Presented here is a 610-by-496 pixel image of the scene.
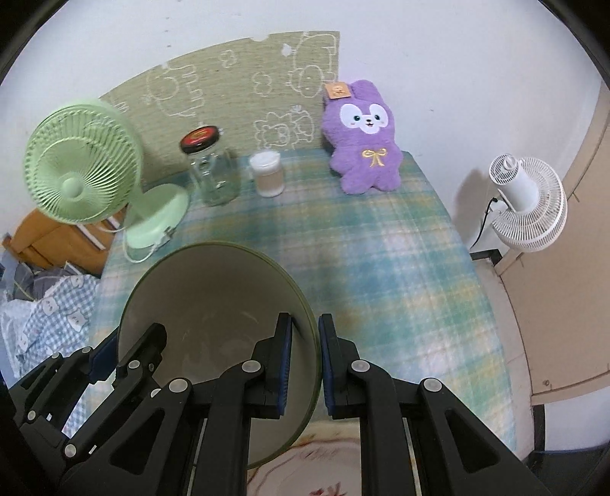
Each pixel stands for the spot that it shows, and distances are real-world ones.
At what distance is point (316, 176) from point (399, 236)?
0.667 feet

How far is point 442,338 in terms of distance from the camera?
269mm

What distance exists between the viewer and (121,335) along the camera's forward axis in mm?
109

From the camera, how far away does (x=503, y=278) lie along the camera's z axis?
101.2 cm

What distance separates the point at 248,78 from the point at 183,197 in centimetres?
27.2

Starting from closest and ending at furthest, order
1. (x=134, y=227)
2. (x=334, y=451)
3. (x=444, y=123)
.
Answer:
(x=334, y=451) → (x=134, y=227) → (x=444, y=123)

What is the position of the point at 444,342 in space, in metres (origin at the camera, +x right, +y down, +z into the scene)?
(0.193, 0.111, 0.265)

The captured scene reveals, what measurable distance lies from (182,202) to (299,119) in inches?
11.58

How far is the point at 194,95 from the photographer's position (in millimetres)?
332

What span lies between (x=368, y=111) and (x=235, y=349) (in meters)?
0.41

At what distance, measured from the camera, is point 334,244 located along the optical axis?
0.36 m

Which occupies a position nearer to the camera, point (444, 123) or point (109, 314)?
point (109, 314)

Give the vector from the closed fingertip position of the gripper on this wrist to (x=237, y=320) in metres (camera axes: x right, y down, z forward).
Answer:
(-0.047, 0.004, 0.025)

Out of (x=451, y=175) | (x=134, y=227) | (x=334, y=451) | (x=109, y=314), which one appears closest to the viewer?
(x=334, y=451)

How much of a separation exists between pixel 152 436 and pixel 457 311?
14.29 inches

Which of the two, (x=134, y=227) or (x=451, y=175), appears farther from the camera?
(x=451, y=175)

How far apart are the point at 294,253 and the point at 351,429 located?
0.25 m

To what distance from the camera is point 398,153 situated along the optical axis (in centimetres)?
37.4

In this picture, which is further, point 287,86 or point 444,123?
point 444,123

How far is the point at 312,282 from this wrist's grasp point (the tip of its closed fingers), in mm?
199

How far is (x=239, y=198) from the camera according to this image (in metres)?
0.43

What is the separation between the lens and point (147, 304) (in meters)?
0.13

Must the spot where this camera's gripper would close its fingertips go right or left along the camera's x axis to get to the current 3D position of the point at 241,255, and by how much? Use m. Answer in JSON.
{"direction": "left", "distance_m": 0.036}

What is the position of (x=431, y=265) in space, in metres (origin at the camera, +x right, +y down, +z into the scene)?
(0.198, 0.007, 0.328)

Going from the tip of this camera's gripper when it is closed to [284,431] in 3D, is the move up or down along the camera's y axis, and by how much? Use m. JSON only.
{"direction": "down", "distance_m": 0.047}

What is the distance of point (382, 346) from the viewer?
0.27m

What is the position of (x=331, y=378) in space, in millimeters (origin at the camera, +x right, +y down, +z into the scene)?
(10, 40, 74)
